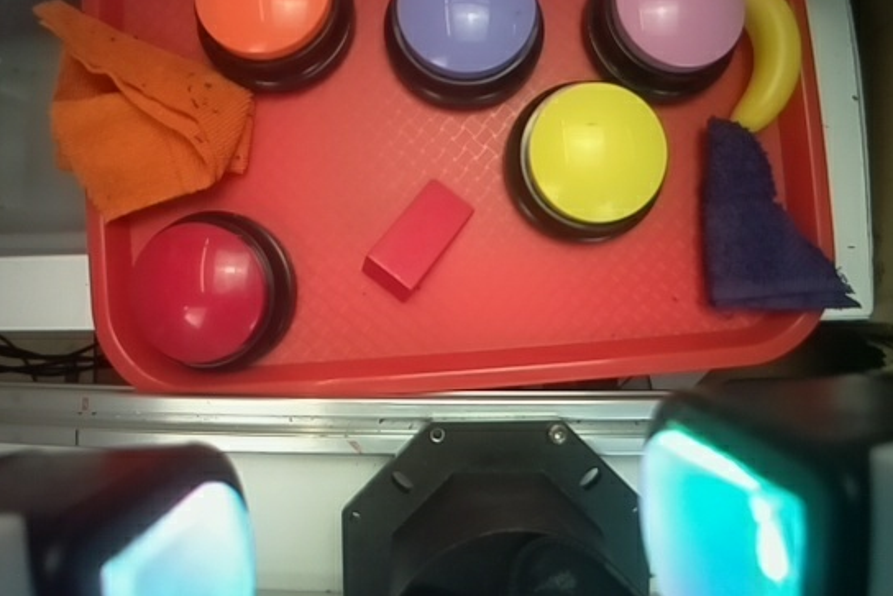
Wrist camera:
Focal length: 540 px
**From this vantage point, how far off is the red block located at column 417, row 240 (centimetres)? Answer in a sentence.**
The z-distance from the camera to the red block located at column 417, row 240 is 28.4 cm.

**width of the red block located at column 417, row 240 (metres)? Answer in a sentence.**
The red block located at column 417, row 240 has a width of 0.030 m.

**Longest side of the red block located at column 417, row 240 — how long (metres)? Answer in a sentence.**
Measured along its longest side, the red block located at column 417, row 240 is about 0.063 m.

